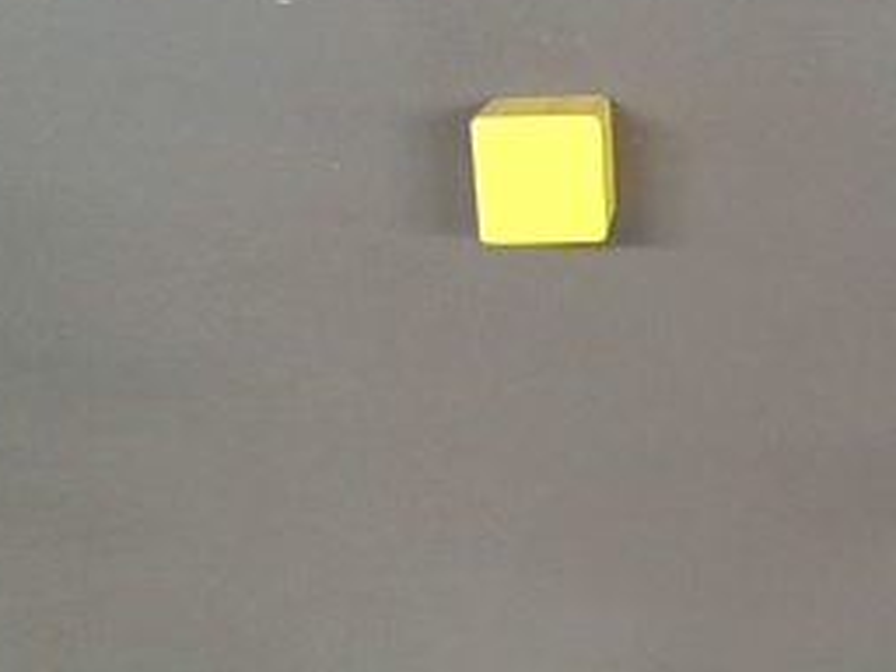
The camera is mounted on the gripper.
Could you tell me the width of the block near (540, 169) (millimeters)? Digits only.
55
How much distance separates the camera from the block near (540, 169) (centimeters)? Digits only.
51.6
